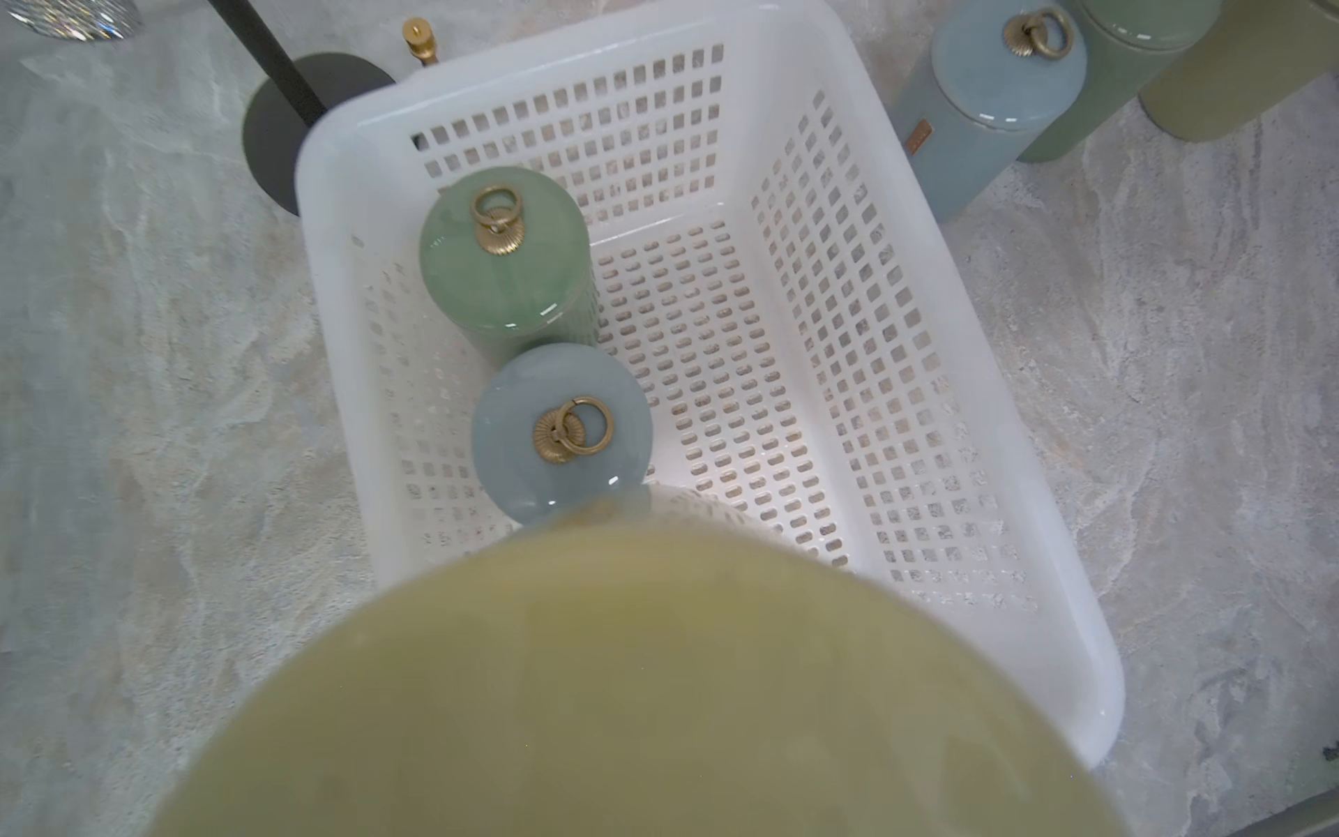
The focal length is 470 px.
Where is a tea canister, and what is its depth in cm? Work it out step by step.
Pixel: (1001, 68)
Edges: (931, 43), (1029, 144)
Size in the image = sqrt((1029 - 931)^2 + (144 - 43)^2) = 141 px
Real size ≈ 7.2 cm
Distance from the camera = focal length * real size / size in the image = 470 * 7.2 / 141 = 24.0 cm
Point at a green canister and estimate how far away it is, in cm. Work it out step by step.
Pixel: (504, 242)
Edges: (425, 281), (588, 247)
Size in the image = sqrt((588 - 425)^2 + (281 - 247)^2) = 167 px
Real size ≈ 7.5 cm
Distance from the camera = focal length * real size / size in the image = 470 * 7.5 / 167 = 21.1 cm
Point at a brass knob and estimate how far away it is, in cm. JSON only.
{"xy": [415, 30], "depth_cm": 29.2}
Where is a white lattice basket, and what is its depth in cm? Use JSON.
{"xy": [788, 321], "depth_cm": 30.4}
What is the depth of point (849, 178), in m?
0.235
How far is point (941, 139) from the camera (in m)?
0.260
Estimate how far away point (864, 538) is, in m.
0.288
